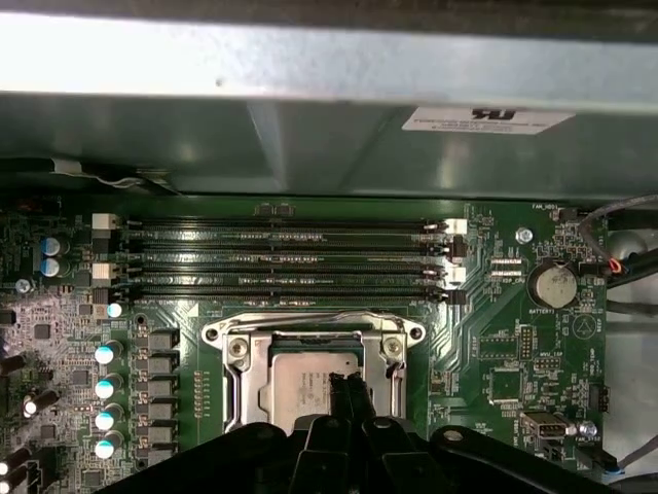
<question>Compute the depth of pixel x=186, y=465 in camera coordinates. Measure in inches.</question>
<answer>3.6 inches.</answer>
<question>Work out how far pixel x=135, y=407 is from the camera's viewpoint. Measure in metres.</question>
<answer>0.186 metres.</answer>
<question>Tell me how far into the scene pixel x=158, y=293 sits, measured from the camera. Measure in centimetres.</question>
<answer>18.5 centimetres.</answer>
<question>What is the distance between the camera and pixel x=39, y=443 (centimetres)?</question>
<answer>18.4 centimetres.</answer>
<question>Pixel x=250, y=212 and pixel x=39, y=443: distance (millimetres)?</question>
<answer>143 millimetres.</answer>
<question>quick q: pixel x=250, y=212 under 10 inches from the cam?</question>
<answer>Yep.</answer>
